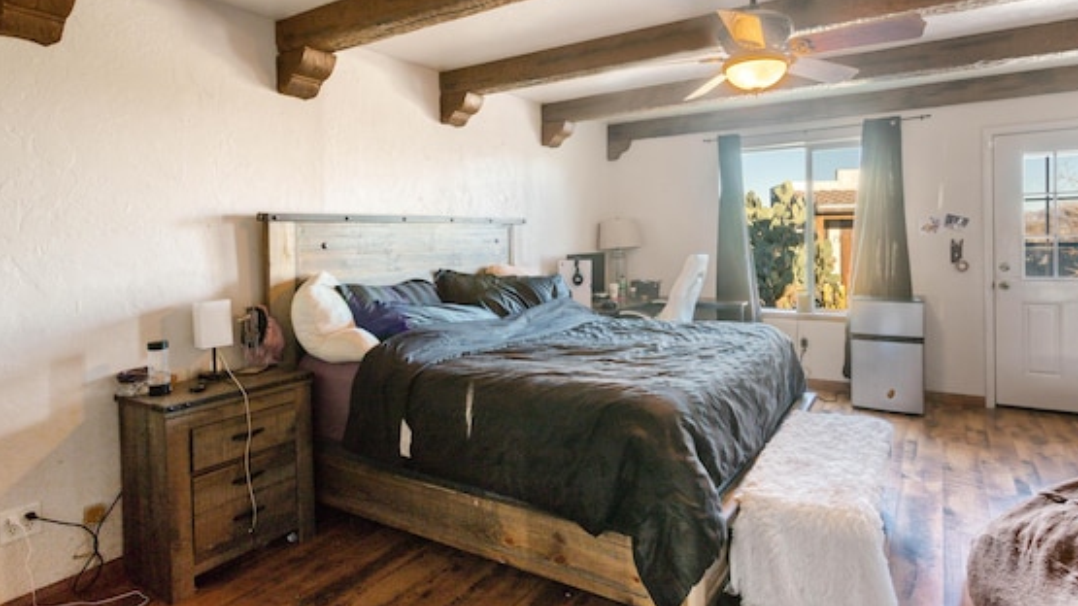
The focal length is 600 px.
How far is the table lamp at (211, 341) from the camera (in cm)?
248.4
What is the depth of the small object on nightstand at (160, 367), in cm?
232.6
